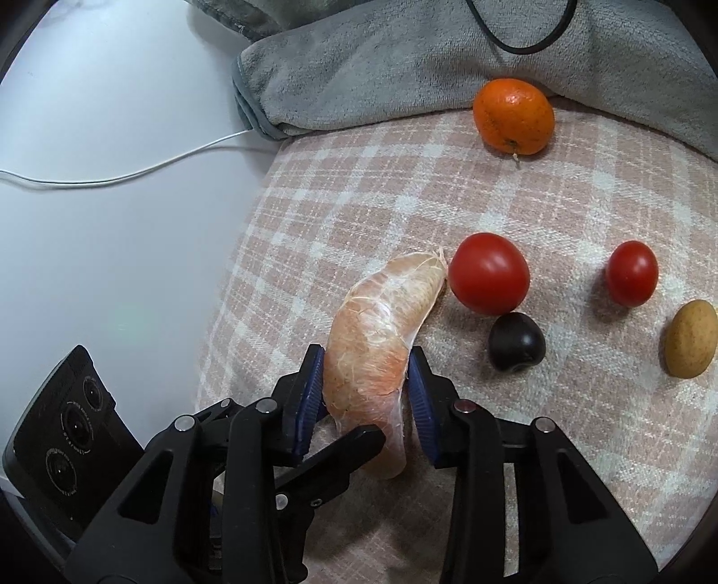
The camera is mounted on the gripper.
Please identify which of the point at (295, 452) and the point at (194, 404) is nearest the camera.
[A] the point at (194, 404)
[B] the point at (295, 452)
[B] the point at (295, 452)
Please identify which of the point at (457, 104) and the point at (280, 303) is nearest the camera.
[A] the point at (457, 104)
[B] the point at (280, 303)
[A] the point at (457, 104)
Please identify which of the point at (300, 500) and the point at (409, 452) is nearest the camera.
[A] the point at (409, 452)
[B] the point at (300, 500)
[B] the point at (300, 500)
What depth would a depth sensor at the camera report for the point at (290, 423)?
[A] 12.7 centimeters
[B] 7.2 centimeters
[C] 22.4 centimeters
[B] 7.2 centimeters
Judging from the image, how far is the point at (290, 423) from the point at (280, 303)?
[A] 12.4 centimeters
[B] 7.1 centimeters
[A] 12.4 centimeters
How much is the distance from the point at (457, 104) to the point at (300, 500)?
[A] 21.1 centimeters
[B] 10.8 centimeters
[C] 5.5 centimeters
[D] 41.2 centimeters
[A] 21.1 centimeters
